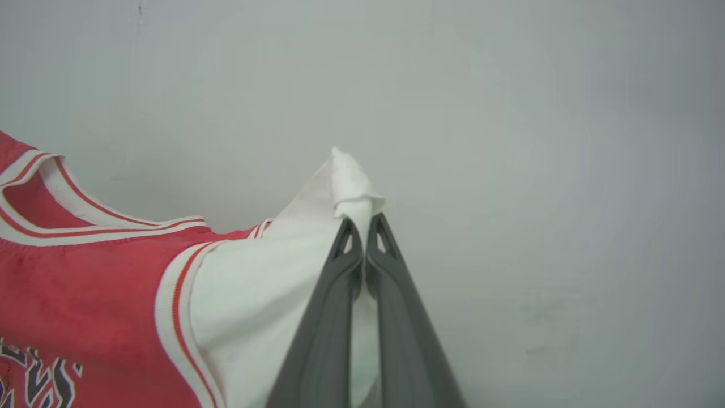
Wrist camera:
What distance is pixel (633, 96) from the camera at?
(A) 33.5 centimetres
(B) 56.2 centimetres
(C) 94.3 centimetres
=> (A) 33.5 centimetres
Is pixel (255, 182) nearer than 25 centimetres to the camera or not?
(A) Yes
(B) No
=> (B) No
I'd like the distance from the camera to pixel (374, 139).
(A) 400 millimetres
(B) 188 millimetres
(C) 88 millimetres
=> (A) 400 millimetres
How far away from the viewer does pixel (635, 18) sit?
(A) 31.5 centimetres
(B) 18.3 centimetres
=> (A) 31.5 centimetres
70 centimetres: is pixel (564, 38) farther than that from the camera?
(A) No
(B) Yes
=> (A) No
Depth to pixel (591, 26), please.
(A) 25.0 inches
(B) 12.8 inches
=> (B) 12.8 inches
